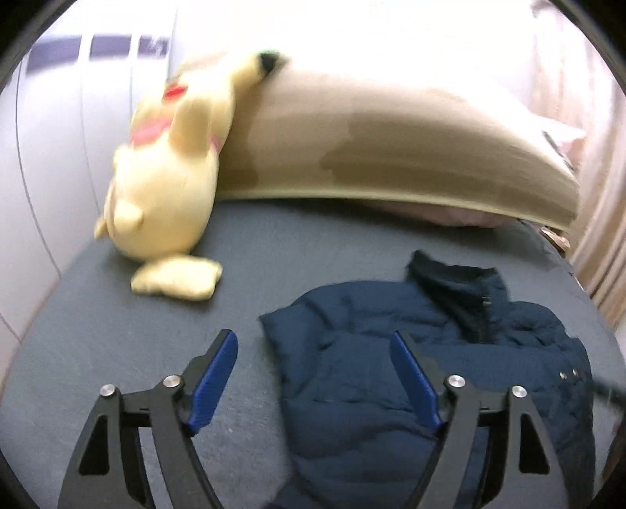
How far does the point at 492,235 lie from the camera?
510 millimetres

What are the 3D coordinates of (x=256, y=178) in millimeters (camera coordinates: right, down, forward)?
(-111, -176, 443)

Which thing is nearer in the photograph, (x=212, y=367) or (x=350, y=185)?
(x=212, y=367)

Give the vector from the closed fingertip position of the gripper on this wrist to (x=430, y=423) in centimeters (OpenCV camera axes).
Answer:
(4.1, 1.9, -7.0)

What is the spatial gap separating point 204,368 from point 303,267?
0.767 feet

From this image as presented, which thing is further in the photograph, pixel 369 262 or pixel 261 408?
pixel 369 262

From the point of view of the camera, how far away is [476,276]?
0.253 m

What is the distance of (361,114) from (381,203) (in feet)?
0.639

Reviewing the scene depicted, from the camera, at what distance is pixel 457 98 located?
338 mm

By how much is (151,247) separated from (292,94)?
35.9cm

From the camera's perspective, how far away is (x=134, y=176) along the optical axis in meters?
0.206

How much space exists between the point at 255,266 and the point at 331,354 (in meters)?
0.160

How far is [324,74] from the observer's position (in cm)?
34.9

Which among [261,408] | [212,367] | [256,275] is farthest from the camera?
[256,275]

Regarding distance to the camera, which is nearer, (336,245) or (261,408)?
(261,408)

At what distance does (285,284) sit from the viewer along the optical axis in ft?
0.920

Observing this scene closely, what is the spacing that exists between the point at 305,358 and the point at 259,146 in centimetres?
39.2

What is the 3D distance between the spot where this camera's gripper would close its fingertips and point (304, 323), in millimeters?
74

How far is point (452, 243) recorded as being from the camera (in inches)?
17.06

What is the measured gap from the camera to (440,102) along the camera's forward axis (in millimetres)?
341

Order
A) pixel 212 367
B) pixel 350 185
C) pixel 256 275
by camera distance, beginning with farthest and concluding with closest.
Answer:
pixel 350 185 → pixel 256 275 → pixel 212 367

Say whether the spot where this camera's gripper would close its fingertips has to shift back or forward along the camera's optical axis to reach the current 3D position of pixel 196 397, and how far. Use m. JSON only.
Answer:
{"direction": "back", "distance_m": 0.065}

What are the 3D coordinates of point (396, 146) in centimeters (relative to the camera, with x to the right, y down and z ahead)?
(15.8, -22.5, 38.5)

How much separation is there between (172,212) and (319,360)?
22.4cm

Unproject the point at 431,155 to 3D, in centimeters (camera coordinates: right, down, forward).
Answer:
(23.1, -21.5, 38.4)

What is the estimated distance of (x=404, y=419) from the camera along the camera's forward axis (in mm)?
142

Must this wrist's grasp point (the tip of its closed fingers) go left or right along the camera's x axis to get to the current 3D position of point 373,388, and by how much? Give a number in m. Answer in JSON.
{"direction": "right", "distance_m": 0.048}
